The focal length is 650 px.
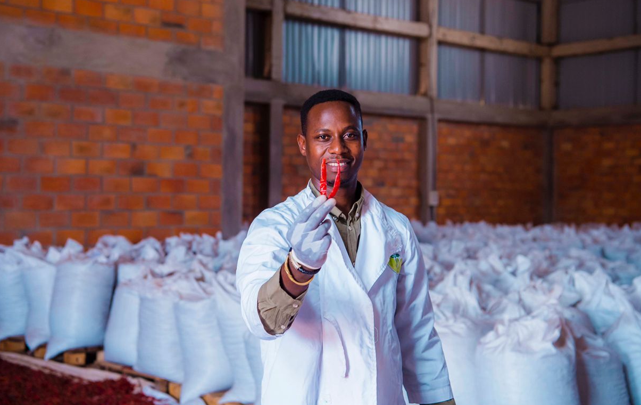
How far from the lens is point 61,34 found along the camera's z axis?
5.03m

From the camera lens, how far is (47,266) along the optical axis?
4058mm

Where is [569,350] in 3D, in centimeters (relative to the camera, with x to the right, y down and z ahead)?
(83, 50, 216)

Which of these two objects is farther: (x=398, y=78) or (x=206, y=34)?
(x=398, y=78)

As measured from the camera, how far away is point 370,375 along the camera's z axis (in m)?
1.29

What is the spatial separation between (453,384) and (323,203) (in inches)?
56.3

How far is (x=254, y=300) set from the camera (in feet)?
3.85

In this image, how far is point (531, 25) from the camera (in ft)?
33.3

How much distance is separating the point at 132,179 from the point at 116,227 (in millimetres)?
416

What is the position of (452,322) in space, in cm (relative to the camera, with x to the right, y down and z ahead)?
(51, 46, 247)

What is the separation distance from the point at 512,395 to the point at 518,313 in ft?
1.74

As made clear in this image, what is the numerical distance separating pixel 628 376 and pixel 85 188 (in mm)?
4145

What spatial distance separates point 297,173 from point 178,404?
5005 millimetres

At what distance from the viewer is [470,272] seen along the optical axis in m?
3.27

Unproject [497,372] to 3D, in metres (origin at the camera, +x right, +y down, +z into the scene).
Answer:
(0.59, 0.56, 2.15)

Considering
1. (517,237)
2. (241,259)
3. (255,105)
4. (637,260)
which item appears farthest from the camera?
(255,105)

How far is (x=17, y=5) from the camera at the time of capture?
4870mm

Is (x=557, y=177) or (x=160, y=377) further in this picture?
(x=557, y=177)

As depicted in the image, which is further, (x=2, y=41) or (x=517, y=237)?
(x=517, y=237)

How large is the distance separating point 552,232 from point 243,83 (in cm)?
317

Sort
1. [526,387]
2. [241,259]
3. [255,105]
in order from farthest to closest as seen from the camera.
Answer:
[255,105] → [526,387] → [241,259]

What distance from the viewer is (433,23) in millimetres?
8883

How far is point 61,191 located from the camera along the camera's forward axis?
5.05 m
